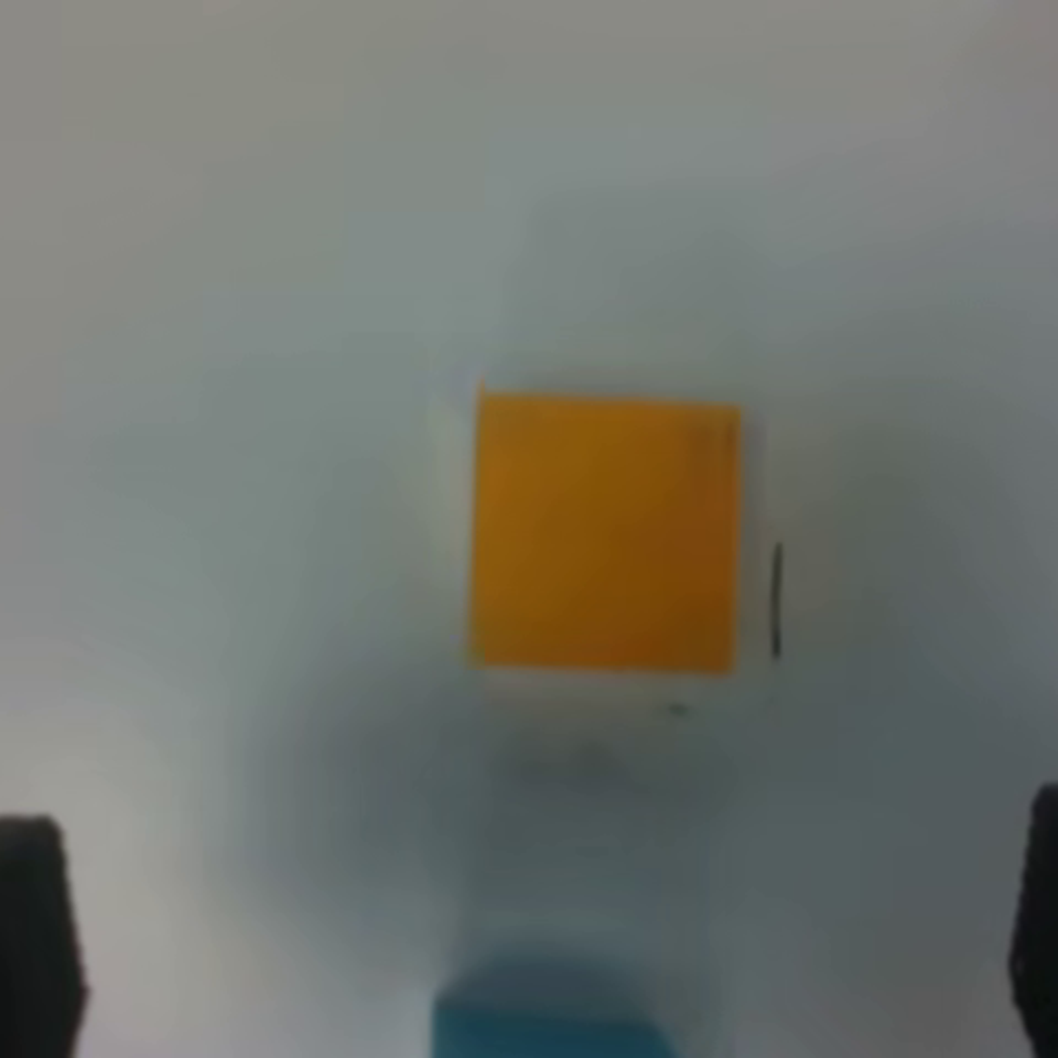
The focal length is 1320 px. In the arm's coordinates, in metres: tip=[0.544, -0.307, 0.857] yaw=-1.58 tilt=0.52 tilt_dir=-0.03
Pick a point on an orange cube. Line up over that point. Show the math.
Orange cube: at (609, 530)
Spot straight below the gripper: (500, 799)
Gap right in the image ≈ 0.015 m
Gap up in the image ≈ 0.040 m
Image right, in the arm's axes = (cos(yaw), sin(yaw)) = (cos(-1.58), sin(-1.58)) = (-0.009, -1.000)
Image up, in the arm's axes = (-sin(yaw), cos(yaw)) = (1.000, -0.009)
Move = gap right × image right + gap up × image up = 0.015 × (-0.009, -1.000) + 0.040 × (1.000, -0.009) = (0.040, -0.015) m
New position = tip + move = (0.544, -0.307) + (0.040, -0.015) = (0.584, -0.322) m
Length of the move = √(0.040² + (-0.015)²) = 0.043 m
Lined up before the move (within 0.02 m)? 0.043 ≥ 0.02, so no
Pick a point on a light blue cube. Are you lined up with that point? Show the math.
Light blue cube: at (545, 1026)
Spot straight below the gripper: (500, 799)
Gap right in the image ≈ 0.006 m
Gap up in the image ≈ -0.037 m
Image right, in the arm's axes = (cos(yaw), sin(yaw)) = (cos(-1.58), sin(-1.58)) = (-0.009, -1.000)
Image up, in the arm's axes = (-sin(yaw), cos(yaw)) = (1.000, -0.009)
Move = gap right × image right + gap up × image up = 0.006 × (-0.009, -1.000) + (-0.037) × (1.000, -0.009) = (-0.037, -0.006) m
New position = tip + move = (0.544, -0.307) + (-0.037, -0.006) = (0.507, -0.313) m
Length of the move = √((-0.037)² + (-0.006)²) = 0.037 m
Lined up (within 0.02 m)? 0.037 ≥ 0.02, so no
